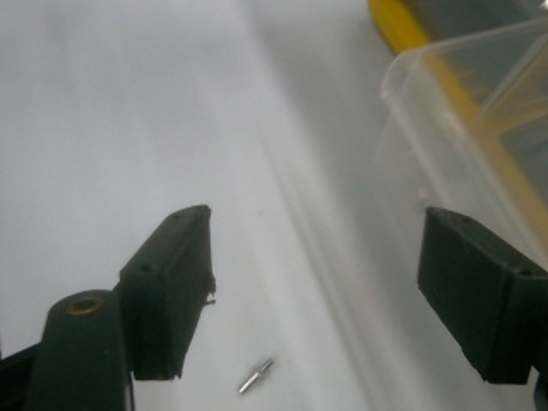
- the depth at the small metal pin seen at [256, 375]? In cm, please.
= 18.2
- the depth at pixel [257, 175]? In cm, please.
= 22.9
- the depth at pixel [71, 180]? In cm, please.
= 22.1
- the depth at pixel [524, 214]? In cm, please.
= 20.4
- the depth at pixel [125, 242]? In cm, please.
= 20.7
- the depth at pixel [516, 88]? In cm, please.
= 17.4
